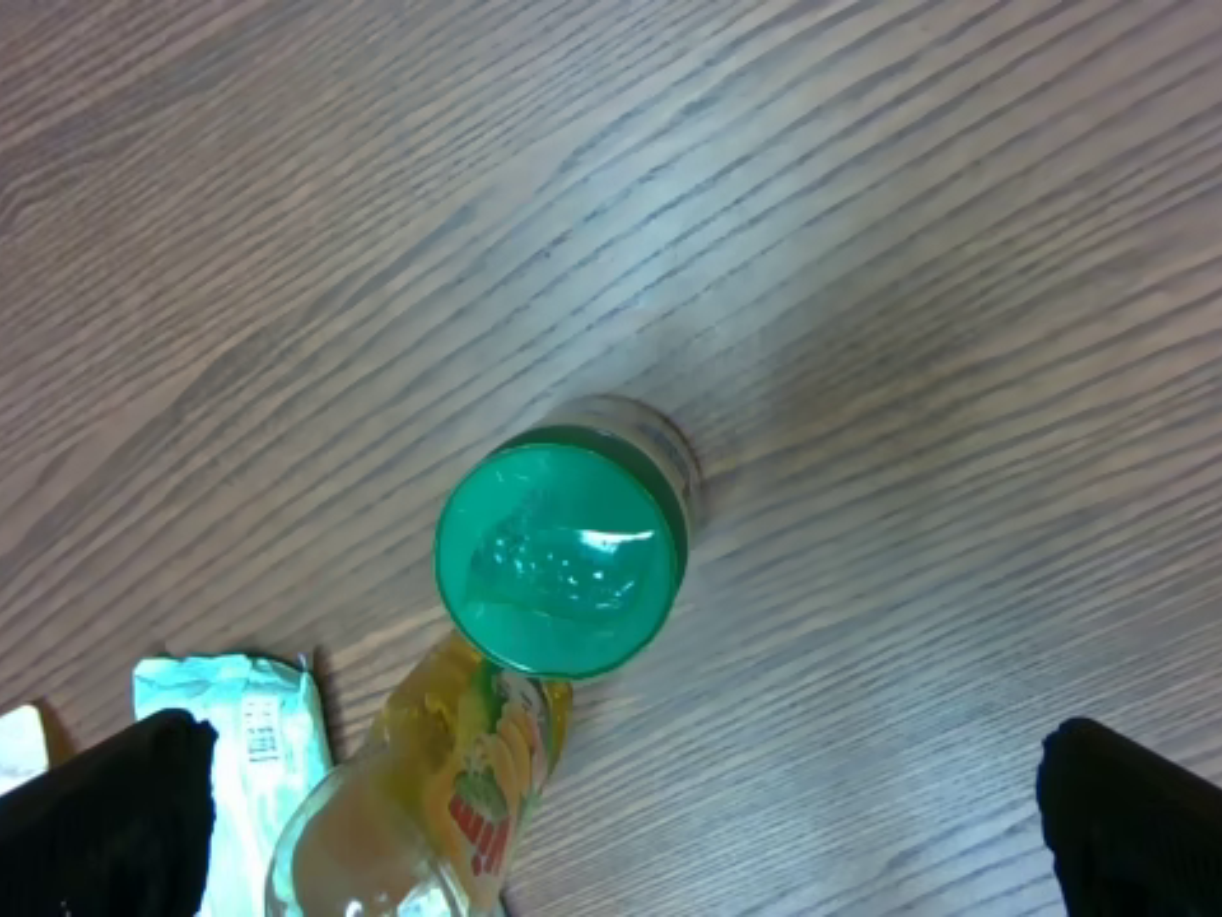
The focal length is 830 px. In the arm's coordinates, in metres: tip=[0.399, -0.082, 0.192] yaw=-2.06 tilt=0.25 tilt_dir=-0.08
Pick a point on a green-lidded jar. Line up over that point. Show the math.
Green-lidded jar: at (558, 559)
Going straight down, the gripper lands at: (707, 442)
Error right in the picture ≈ -0.034 m
Error up in the picture ≈ -0.016 m
Picture right, in the arm's axes = (cos(yaw), sin(yaw)) = (cos(-2.06), sin(-2.06)) = (-0.470, -0.883)
Picture up, in the arm's axes = (-sin(yaw), cos(yaw)) = (0.883, -0.470)
Move = error right · picture right + error up · picture up = -0.034 · (-0.470, -0.883) + (-0.016) · (0.883, -0.470) = (0.002, 0.038) m
Target = tip + move = (0.399, -0.082) + (0.002, 0.038) = (0.401, -0.044) m
Distance to move = √(0.002² + 0.038²) = 0.038 m
Lined up already (within 0.02 m)? 0.038 ≥ 0.02, so no
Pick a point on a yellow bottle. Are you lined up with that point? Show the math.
Yellow bottle: at (439, 790)
Going straight down, the gripper lands at: (707, 442)
Error right in the picture ≈ -0.068 m
Error up in the picture ≈ -0.083 m
Picture right, in the arm's axes = (cos(yaw), sin(yaw)) = (cos(-2.06), sin(-2.06)) = (-0.470, -0.883)
Picture up, in the arm's axes = (-sin(yaw), cos(yaw)) = (0.883, -0.470)
Move = error right · picture right + error up · picture up = -0.068 · (-0.470, -0.883) + (-0.083) · (0.883, -0.470) = (-0.041, 0.099) m
Target = tip + move = (0.399, -0.082) + (-0.041, 0.099) = (0.358, 0.017) m
Distance to move = √((-0.041)² + 0.099²) = 0.107 m
Lined up (within 0.02 m)? 0.107 ≥ 0.02, so no
